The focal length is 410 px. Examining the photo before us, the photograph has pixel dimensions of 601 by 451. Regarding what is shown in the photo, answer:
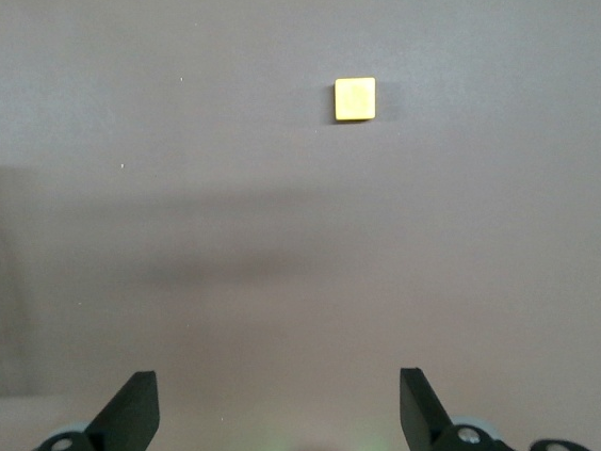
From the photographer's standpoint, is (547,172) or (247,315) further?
(247,315)

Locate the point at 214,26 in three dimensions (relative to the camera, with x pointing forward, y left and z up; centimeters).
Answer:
(55.5, 11.6, 26.9)

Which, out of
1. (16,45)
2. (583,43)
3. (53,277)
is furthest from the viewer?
(53,277)

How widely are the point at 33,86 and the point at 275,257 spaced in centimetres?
42.4

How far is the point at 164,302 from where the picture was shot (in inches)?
25.74

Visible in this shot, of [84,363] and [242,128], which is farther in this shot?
[84,363]

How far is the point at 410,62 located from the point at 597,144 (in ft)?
0.922

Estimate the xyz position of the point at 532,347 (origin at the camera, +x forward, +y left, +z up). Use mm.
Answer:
(629, -359, -188)

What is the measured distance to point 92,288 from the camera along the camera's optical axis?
25.88 inches

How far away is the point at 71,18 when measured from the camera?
0.565 m

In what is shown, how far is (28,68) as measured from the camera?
23.00 inches

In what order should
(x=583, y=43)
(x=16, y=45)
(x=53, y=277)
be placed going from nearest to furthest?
(x=583, y=43) → (x=16, y=45) → (x=53, y=277)

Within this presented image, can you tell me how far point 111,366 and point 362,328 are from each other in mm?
422

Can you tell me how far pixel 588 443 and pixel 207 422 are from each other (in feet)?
2.069

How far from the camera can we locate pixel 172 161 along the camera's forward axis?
0.601 meters

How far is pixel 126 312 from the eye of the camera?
663 mm

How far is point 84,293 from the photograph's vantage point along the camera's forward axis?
0.660 m

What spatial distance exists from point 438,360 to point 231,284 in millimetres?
346

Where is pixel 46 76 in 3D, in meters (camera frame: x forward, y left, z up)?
(0.585, 0.360, 0.212)

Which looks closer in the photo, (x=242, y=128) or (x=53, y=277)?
(x=242, y=128)

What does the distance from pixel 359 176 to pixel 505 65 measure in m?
0.241

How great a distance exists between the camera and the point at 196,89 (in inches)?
22.66

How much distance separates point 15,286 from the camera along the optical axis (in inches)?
26.20
